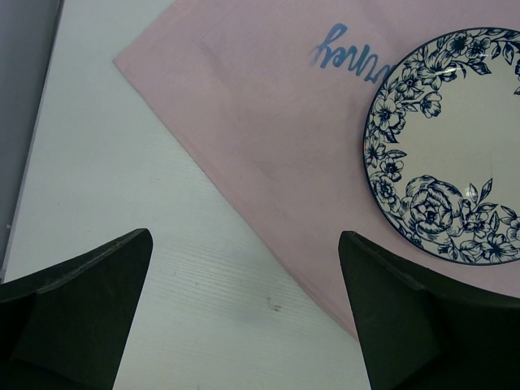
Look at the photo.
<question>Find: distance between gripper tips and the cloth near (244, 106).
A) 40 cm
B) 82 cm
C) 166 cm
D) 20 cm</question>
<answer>D</answer>
